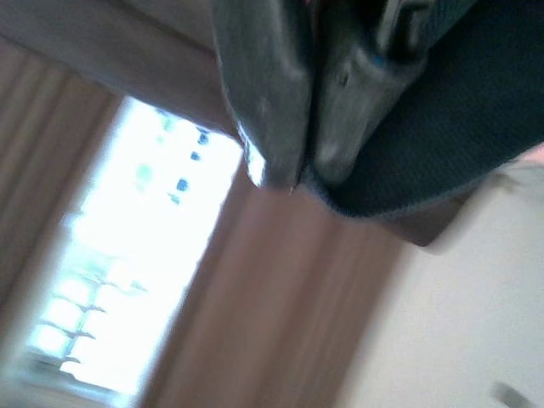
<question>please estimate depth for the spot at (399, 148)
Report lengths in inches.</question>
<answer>About 3.7 in from the camera.</answer>
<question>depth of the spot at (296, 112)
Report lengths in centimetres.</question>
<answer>Somewhere near 6.3 cm.</answer>
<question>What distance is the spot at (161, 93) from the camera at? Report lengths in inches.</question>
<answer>Estimated at 36.5 in.</answer>
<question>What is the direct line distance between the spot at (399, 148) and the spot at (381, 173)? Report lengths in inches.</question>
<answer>Roughly 0.3 in in a straight line.</answer>
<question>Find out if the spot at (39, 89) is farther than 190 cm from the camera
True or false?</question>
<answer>False.</answer>
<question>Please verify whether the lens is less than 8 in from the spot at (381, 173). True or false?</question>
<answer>True.</answer>
